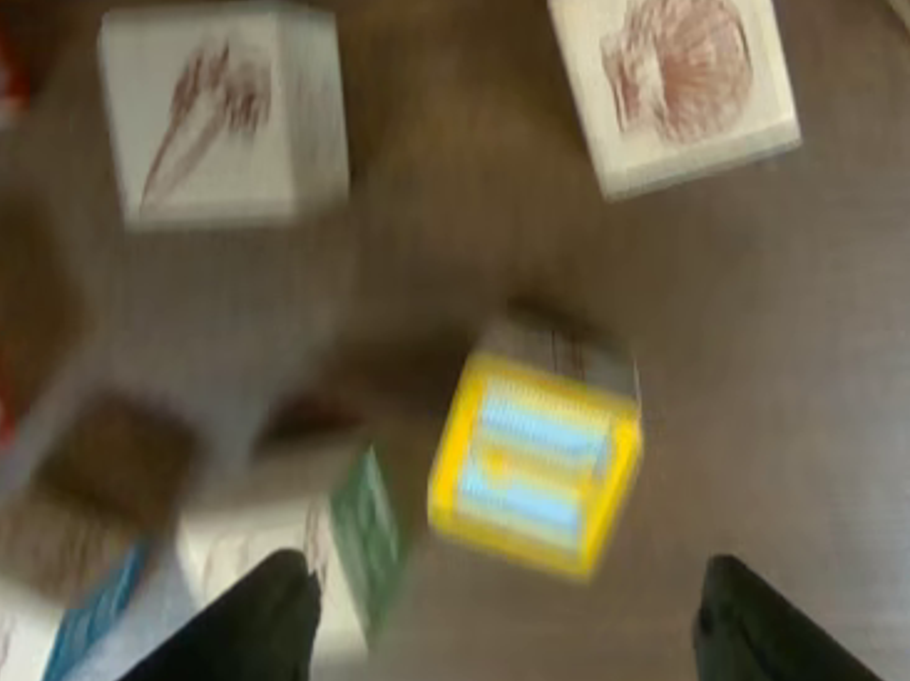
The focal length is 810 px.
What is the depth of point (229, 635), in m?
0.071
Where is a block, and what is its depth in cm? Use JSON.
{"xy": [665, 18], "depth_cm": 11.3}
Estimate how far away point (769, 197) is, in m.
0.147
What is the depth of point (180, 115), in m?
0.126
